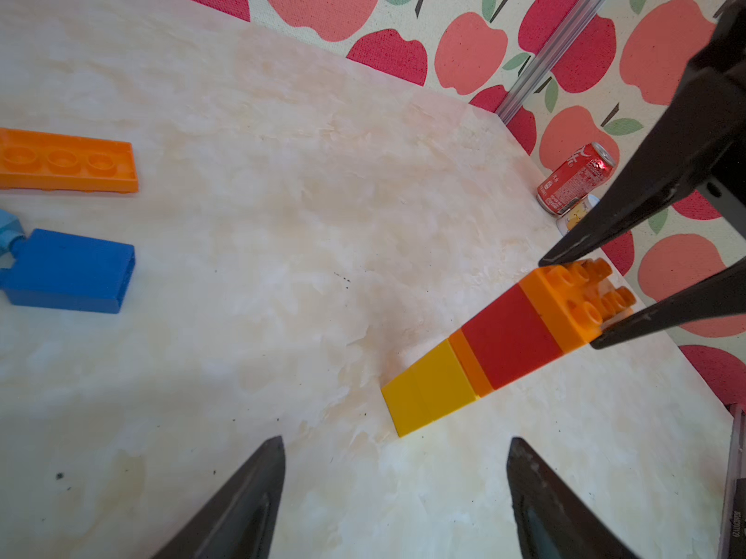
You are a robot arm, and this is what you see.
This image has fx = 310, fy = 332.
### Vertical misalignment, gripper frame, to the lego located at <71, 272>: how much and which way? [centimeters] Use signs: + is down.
-2.1

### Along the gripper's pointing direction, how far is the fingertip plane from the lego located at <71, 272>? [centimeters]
7.1

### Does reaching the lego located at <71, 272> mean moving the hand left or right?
left

